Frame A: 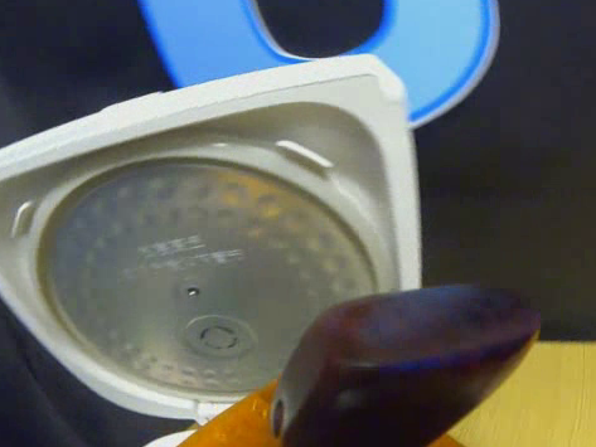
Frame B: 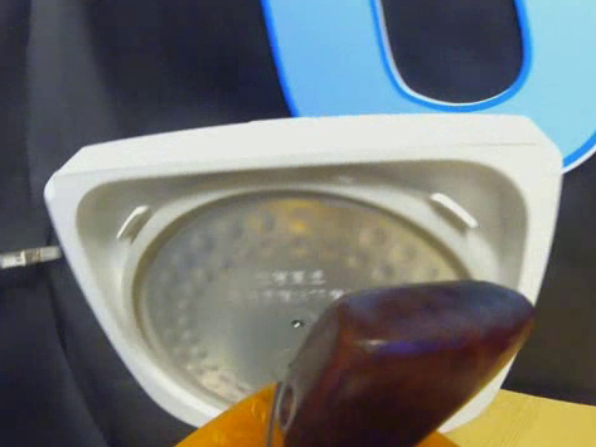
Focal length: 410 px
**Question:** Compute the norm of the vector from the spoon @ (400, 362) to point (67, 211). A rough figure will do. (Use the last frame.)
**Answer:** ~6 inches

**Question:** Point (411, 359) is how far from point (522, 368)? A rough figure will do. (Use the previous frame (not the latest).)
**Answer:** ~19 inches

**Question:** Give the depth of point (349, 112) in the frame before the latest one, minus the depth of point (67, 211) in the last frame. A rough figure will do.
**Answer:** -1 inch

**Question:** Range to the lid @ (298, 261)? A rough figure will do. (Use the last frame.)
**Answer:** ~7 inches

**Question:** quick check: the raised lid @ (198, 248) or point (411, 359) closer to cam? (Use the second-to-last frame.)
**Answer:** point (411, 359)

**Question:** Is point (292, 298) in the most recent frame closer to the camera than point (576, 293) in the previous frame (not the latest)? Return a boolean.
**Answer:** true

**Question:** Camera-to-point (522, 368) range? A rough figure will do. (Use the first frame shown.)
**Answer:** ~16 inches

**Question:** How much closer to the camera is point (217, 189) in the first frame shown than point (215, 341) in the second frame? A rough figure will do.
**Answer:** 2 inches

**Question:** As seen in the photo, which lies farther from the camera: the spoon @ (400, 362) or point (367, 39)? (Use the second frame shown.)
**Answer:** point (367, 39)

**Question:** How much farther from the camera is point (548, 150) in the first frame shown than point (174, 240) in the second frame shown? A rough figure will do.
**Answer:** 3 inches

